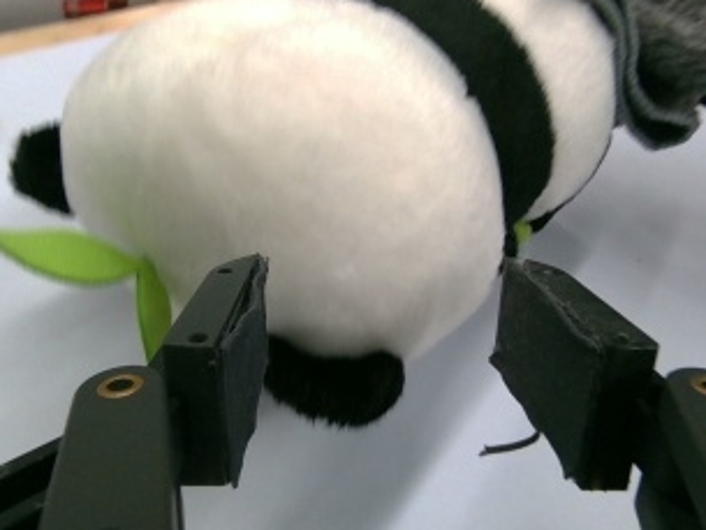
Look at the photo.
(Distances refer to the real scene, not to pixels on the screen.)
Point <434, 258> and point <584, 364> sit about 69 mm from each other.
Between point <614, 248> and point <156, 144>, the one that comes first in depth is point <156, 144>.
A string stretched from point <376, 96> to point <140, 396> would measure 96 mm.
The camera sees point <140, 396> at a depth of 65 mm.
Point <584, 364> appears at a camera distance of 71 mm.
The z-distance from the camera to point <376, 96> is 130 mm.
